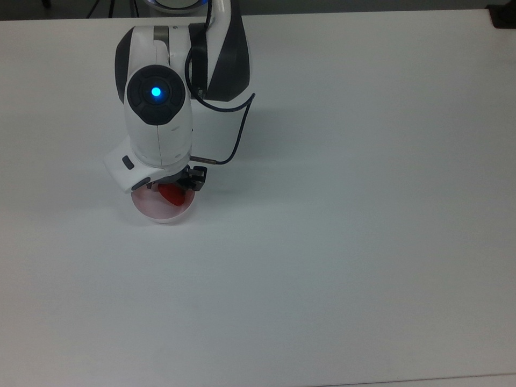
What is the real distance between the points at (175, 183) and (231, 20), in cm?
29.6
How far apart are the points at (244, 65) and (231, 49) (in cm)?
2.7
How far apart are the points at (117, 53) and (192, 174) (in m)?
0.247
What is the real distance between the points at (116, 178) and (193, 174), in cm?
15.4
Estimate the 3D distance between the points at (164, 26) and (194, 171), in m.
0.251
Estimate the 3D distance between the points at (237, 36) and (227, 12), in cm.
3.8
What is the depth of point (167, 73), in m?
0.563
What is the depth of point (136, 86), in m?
0.558
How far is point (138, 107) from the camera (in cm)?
55.6
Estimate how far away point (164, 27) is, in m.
0.632
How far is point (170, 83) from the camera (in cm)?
56.1
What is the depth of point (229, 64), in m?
0.620
